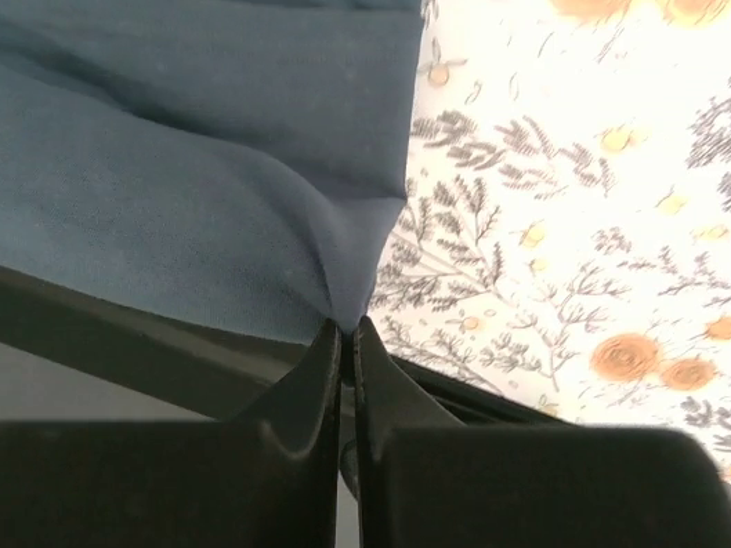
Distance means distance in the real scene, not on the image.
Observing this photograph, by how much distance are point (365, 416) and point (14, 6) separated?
250mm

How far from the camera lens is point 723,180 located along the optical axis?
0.262 metres

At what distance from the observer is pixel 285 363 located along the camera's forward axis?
1.192 ft

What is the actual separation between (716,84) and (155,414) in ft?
1.327

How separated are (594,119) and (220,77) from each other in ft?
0.561

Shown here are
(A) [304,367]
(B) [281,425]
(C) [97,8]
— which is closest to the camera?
(B) [281,425]

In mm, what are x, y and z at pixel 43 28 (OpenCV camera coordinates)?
(-140, -107, 227)

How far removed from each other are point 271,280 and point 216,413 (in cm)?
28.6

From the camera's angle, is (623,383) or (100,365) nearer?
(623,383)

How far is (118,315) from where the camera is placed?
35.3 centimetres

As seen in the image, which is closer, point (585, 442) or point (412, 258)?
point (585, 442)

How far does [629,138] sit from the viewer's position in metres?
0.255

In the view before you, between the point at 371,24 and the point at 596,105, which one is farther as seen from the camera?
the point at 596,105

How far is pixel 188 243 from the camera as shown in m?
0.150

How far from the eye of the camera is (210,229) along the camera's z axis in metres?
0.151

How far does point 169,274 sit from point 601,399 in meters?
0.302

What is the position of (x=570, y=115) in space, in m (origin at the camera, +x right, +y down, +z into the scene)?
(0.095, -0.074, 0.251)

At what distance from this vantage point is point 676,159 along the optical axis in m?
0.258

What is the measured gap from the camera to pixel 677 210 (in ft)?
0.895

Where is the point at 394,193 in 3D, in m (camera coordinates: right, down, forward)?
(0.014, -0.038, 0.255)

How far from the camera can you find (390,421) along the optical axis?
79mm

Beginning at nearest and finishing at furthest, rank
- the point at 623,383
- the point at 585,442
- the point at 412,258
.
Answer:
the point at 585,442, the point at 412,258, the point at 623,383

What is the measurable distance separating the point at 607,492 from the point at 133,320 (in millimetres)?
364
